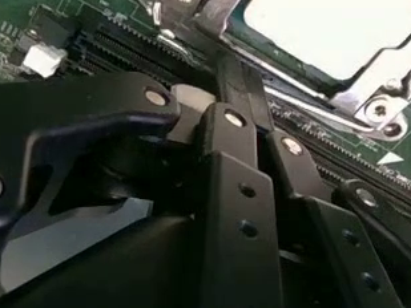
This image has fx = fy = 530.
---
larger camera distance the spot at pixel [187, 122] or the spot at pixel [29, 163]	the spot at pixel [187, 122]
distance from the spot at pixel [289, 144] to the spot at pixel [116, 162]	45 mm
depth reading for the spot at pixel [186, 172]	108 mm
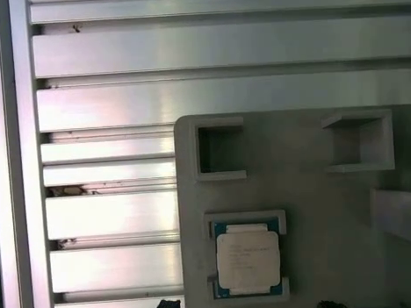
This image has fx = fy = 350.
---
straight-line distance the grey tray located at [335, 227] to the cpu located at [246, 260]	71 mm
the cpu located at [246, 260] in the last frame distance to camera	233 mm
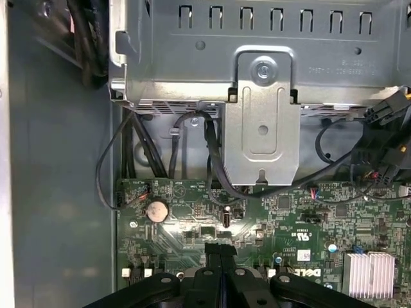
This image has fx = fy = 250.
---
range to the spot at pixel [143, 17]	130 mm
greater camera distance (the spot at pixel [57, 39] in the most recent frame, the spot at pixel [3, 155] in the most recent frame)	the spot at pixel [57, 39] in the most recent frame
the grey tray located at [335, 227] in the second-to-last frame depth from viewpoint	246 mm
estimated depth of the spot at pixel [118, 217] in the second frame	259 mm
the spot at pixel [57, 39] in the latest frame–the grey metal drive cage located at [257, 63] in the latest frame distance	118 mm
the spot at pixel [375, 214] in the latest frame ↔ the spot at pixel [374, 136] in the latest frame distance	111 mm
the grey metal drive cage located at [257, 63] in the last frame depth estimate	161 mm
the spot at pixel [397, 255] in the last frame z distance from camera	258 mm
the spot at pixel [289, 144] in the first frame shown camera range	130 mm
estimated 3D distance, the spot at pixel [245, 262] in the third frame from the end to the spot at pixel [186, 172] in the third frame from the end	34 mm
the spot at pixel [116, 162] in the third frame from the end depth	107 mm
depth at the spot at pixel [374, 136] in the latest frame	186 mm
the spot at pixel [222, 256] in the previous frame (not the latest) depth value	233 mm
